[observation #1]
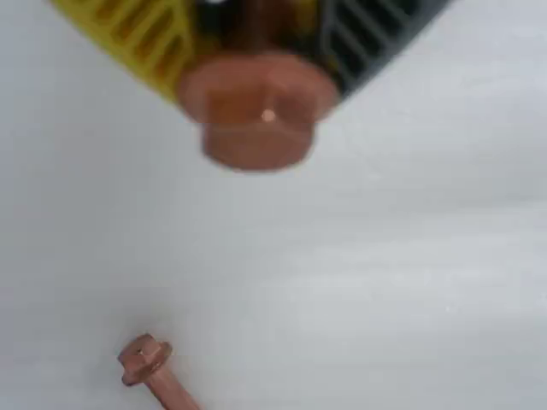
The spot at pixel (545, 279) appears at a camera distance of 23 centimetres.
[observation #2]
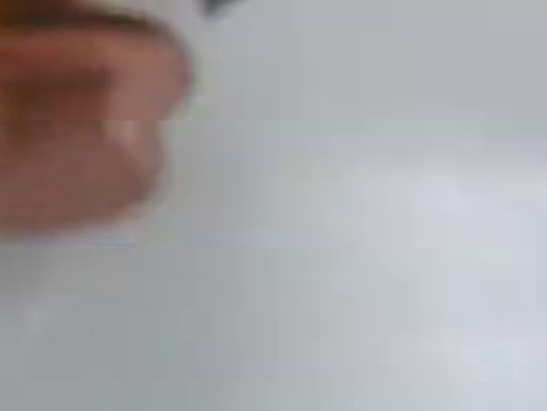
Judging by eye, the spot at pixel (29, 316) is 15 centimetres from the camera.
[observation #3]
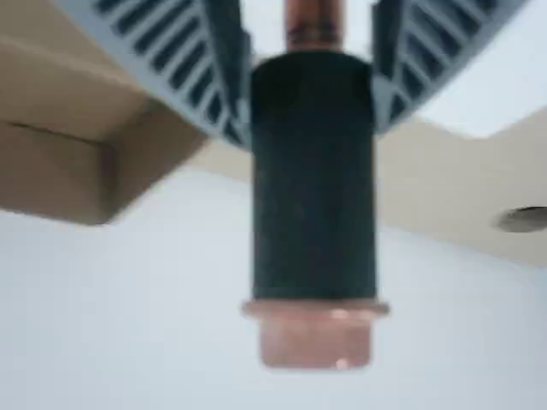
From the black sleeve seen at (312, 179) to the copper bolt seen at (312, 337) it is 4 centimetres.
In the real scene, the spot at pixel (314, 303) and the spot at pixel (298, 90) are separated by 5 centimetres, point to point.
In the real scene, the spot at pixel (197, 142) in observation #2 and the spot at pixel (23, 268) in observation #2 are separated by 4 centimetres, point to point.
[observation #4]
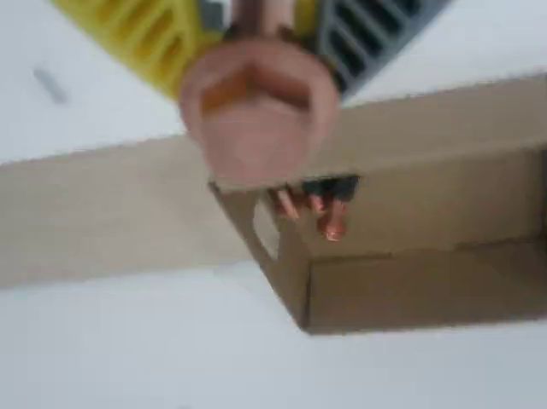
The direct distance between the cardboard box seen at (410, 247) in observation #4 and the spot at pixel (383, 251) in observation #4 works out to 3 centimetres.
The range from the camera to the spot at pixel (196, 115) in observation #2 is 15 centimetres.
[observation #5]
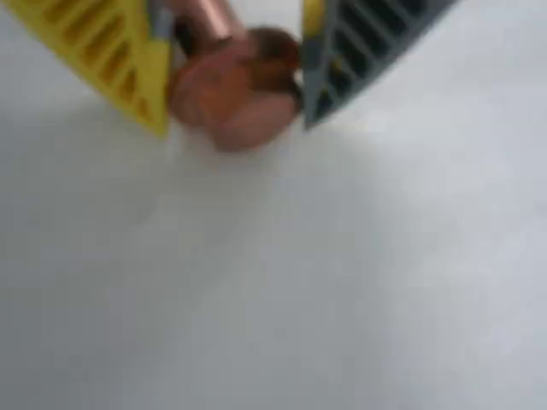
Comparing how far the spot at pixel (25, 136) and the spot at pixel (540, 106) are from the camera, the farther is the spot at pixel (25, 136).
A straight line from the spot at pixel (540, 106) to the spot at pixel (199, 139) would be 11 centimetres long.
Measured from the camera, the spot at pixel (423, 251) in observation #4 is 38 centimetres away.
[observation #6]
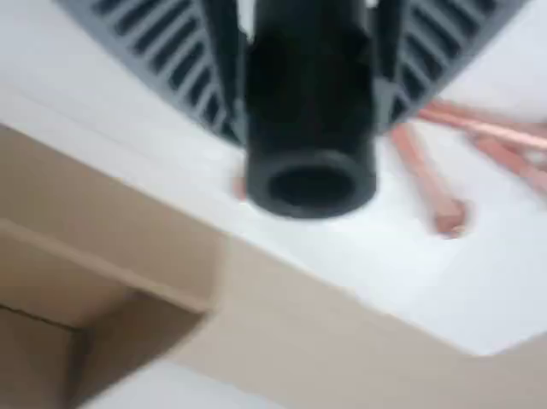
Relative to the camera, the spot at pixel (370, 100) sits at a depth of 12 centimetres.
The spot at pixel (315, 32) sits 12 centimetres from the camera.
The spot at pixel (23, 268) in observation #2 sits 15 centimetres from the camera.
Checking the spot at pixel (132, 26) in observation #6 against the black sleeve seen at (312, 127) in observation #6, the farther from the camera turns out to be the black sleeve seen at (312, 127) in observation #6.
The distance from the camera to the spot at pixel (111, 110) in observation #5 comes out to 14 centimetres.
